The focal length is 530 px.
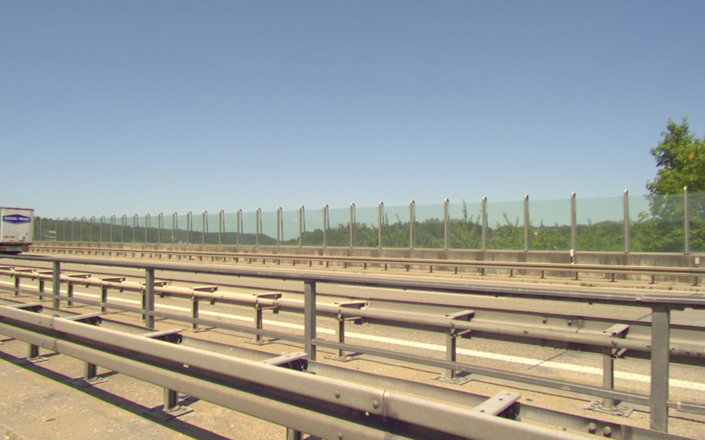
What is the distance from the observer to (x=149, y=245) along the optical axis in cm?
4316

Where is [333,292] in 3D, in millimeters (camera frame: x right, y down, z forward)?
(-571, 2087, 15678)

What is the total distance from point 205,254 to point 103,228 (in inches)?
645

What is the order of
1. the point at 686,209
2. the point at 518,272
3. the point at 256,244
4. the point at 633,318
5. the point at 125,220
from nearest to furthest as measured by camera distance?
the point at 633,318
the point at 686,209
the point at 518,272
the point at 256,244
the point at 125,220

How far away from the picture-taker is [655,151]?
28236 mm

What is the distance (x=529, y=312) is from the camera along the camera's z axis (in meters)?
11.4

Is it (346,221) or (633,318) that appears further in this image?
(346,221)

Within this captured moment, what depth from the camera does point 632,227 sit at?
21.5 m

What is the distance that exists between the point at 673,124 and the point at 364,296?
2242 cm

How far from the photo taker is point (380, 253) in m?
28.7

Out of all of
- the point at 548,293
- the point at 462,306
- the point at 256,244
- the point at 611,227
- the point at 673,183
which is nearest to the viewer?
the point at 462,306

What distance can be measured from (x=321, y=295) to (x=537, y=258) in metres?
12.8

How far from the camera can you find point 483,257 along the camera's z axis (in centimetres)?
2514

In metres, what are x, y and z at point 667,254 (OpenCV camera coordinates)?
(12.03, 1.29, 20.79)

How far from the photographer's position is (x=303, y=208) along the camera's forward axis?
3280 cm

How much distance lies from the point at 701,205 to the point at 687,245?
154 centimetres

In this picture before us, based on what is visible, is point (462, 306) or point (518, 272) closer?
point (462, 306)

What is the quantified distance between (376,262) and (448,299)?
13419 mm

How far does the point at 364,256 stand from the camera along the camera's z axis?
29.4 metres

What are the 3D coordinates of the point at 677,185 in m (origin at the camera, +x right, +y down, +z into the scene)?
(16.18, -1.67, 27.19)

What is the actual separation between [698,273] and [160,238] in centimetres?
3624

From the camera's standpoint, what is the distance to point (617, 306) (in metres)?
12.9

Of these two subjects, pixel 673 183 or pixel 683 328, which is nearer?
pixel 683 328
